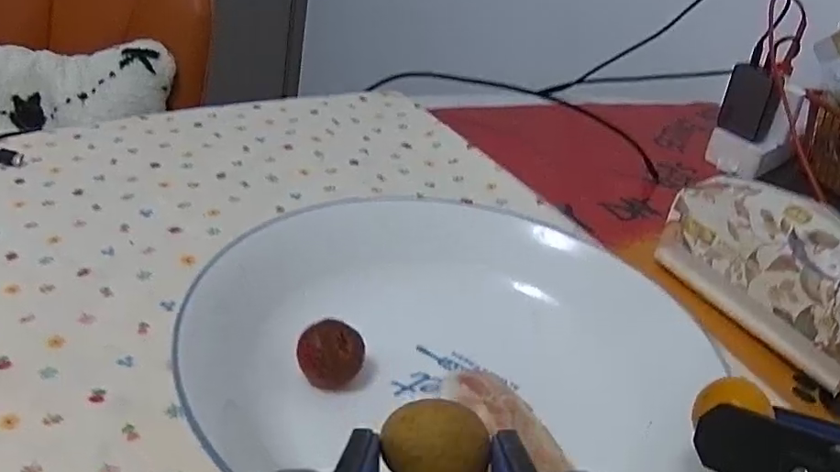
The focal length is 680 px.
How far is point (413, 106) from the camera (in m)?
0.550
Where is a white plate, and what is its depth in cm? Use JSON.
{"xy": [538, 269], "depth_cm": 32.1}
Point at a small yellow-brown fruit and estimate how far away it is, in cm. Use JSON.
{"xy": [434, 451], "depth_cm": 14.9}
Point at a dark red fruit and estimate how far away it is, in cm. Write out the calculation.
Position in the image: (329, 351)
Opposite edges: (305, 329), (355, 379)
Apparent size = sqrt((355 - 305)^2 + (379 - 329)^2) = 71 px
True size ≈ 2.7 cm
Depth = focal length * true size / apparent size = 680 * 2.7 / 71 = 25.9 cm
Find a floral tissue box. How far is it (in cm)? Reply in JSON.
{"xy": [777, 269], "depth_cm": 33.6}
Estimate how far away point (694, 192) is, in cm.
37.6
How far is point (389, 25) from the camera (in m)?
1.435
